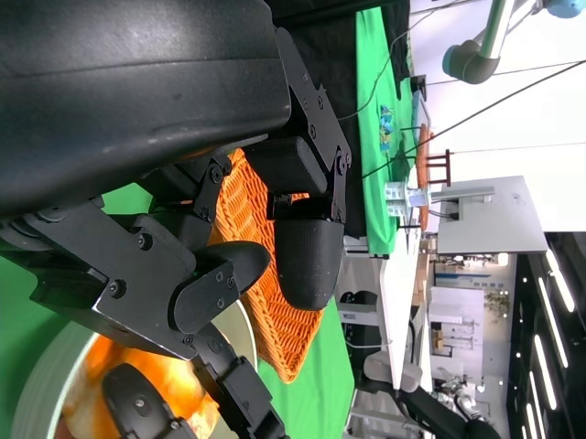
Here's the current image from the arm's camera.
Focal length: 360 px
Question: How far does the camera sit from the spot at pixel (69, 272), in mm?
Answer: Approximately 78mm.

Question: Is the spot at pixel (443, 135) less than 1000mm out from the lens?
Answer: no

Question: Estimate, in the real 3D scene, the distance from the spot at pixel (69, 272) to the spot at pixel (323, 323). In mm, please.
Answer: Looks like 727mm.

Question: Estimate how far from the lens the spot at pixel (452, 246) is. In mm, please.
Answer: Maybe 1366mm.

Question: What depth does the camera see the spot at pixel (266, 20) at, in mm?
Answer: Estimated at 91mm.

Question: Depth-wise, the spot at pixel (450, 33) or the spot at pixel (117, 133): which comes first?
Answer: The spot at pixel (117, 133) is in front.

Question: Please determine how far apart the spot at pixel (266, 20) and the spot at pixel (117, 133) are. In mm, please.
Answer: Approximately 52mm.

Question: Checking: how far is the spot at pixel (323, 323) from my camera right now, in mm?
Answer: Close to 767mm.

